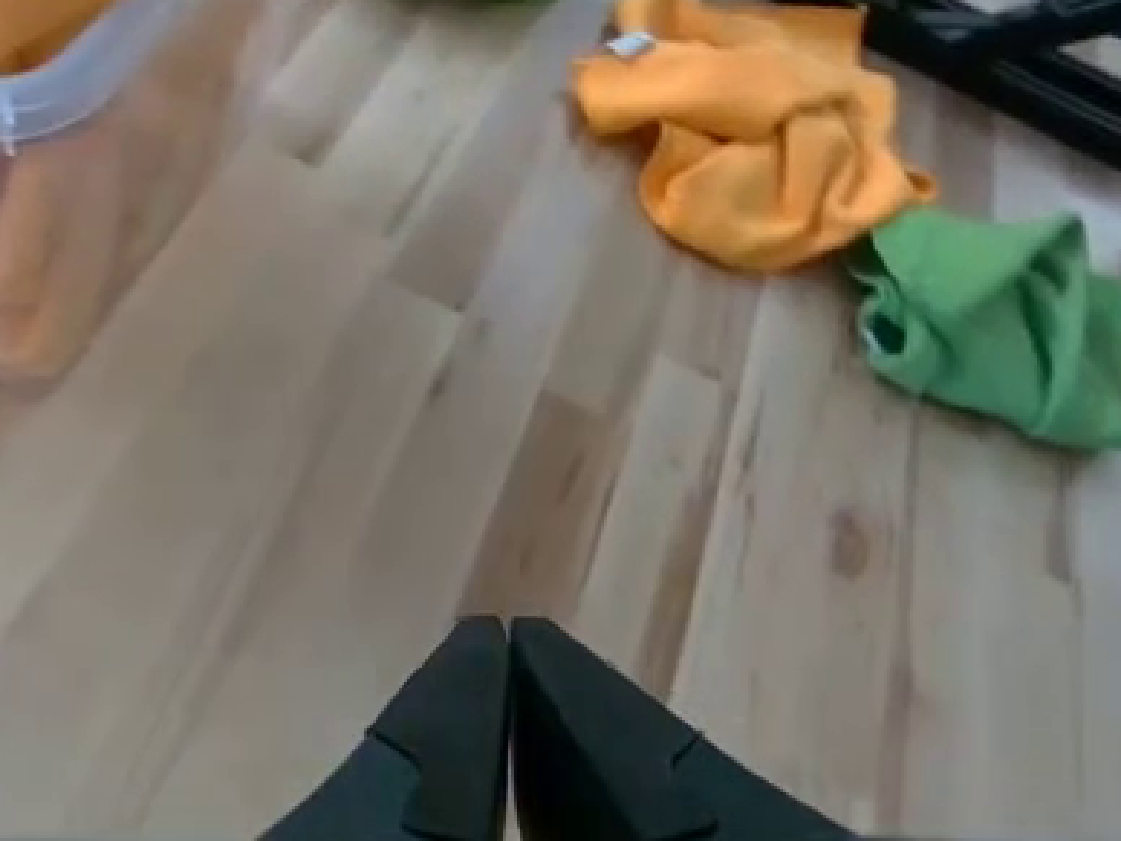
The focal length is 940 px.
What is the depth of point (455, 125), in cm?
47.8
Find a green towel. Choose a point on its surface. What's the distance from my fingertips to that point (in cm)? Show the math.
Where the fingertips would meet: pixel (515, 666), depth ≈ 11.0 cm
Green towel: pixel (1009, 333), depth ≈ 45.7 cm
Forward = object depth - fingertip depth = 45.7 - 11.0 = 34.7 cm
Right of the fingertips ≈ 27.6 cm
Down from the fingertips ≈ -10.2 cm
Straight-line distance = √(forward² + right² + down²) = √(34.7² + 27.6² + (-10.2)²) = 45.5 cm
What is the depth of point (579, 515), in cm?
38.1
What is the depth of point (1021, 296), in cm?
47.1
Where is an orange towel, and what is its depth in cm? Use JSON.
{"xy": [778, 174], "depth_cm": 48.2}
